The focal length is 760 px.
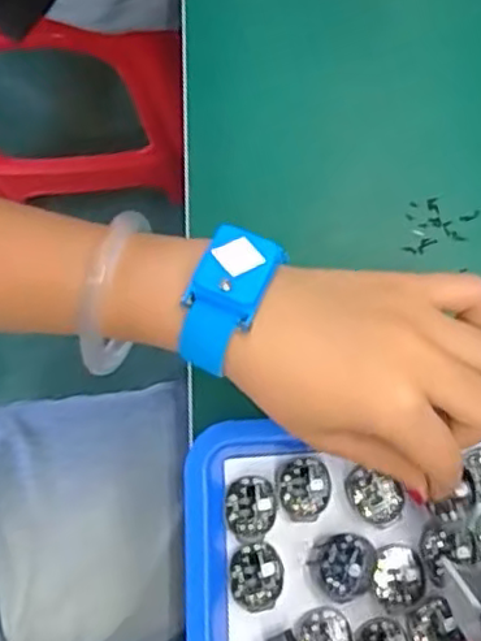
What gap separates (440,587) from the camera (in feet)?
1.168

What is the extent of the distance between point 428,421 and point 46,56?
3.308 feet

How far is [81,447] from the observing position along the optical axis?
51.5cm

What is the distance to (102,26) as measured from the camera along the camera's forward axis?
2.151 ft

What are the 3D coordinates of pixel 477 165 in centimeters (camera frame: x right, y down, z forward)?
(13.2, -8.6, 40.2)

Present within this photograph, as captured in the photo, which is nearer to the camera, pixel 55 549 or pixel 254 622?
pixel 254 622

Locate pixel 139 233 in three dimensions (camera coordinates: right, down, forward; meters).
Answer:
(-0.042, -0.037, 0.322)

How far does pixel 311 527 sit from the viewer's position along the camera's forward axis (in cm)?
37.0

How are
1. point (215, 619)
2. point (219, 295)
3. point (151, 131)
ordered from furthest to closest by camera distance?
point (151, 131) → point (215, 619) → point (219, 295)

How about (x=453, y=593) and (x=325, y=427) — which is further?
(x=453, y=593)

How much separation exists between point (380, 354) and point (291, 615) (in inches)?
5.90

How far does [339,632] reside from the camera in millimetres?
356

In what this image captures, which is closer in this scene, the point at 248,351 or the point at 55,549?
the point at 248,351

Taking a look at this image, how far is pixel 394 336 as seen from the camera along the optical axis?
11.15 inches

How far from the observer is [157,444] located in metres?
0.514

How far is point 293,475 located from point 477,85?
23.9 cm

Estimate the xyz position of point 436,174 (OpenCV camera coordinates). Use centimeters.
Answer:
(10.9, -8.1, 40.5)

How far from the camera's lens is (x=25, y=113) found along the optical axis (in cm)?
119.0

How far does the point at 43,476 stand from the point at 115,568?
72mm

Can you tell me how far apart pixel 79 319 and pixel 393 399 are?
0.132 meters

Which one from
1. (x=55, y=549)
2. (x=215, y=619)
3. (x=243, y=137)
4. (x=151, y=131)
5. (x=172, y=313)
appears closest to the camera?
(x=172, y=313)

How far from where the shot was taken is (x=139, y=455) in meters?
0.510

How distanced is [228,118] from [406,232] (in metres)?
0.125
